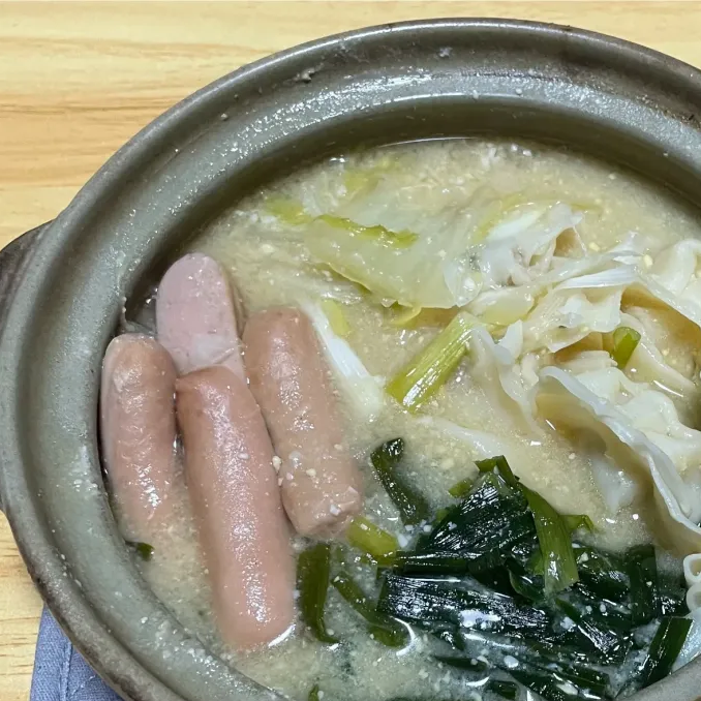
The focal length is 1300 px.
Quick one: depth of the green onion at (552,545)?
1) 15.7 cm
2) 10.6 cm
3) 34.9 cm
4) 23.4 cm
3) 34.9 cm
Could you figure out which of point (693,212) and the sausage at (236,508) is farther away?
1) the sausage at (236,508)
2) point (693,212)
2) point (693,212)
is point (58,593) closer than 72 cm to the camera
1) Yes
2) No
1) Yes
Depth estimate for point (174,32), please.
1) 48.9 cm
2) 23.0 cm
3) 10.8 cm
1) 48.9 cm
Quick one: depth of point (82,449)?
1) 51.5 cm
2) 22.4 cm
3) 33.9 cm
3) 33.9 cm
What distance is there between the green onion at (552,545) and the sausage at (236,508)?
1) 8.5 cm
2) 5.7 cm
1) 8.5 cm
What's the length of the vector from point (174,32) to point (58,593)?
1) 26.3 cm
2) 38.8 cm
1) 26.3 cm
